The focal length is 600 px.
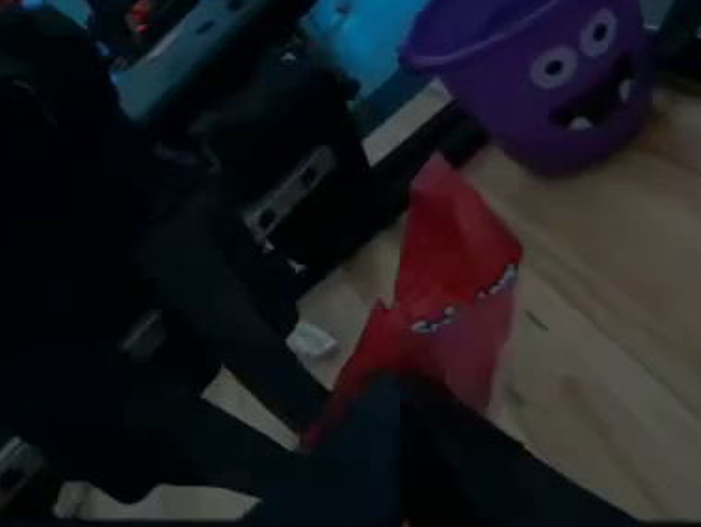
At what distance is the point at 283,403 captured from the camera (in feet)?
0.444

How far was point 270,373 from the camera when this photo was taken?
140 millimetres

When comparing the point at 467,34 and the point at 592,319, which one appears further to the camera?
the point at 467,34

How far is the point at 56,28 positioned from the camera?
0.148 metres

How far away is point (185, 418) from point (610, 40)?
1.157 ft

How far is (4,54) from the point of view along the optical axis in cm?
14.0

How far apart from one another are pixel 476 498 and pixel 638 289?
327 millimetres

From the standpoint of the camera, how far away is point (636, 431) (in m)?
0.295

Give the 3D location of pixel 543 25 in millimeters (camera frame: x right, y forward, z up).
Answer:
(114, 364, 140)

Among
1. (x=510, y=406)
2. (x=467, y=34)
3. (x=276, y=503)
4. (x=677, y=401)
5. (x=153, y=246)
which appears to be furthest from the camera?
(x=467, y=34)

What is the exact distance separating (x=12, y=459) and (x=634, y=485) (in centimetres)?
25.9

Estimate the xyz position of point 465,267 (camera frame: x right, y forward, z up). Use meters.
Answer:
(0.022, 0.114, -0.001)

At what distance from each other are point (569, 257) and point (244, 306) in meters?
0.301

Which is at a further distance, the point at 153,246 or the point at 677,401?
the point at 677,401

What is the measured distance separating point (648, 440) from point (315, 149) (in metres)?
0.218

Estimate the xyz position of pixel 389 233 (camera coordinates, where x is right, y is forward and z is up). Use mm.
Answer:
(35, 553, 26)

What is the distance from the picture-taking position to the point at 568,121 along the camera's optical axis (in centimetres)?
40.8

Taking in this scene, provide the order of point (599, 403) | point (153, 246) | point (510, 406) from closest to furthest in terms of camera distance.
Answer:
point (153, 246) → point (599, 403) → point (510, 406)

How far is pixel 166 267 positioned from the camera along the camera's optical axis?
153mm

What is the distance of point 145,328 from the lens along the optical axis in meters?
0.170

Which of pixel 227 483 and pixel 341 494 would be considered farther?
pixel 227 483

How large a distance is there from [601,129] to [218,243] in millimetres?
339

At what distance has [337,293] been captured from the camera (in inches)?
21.19
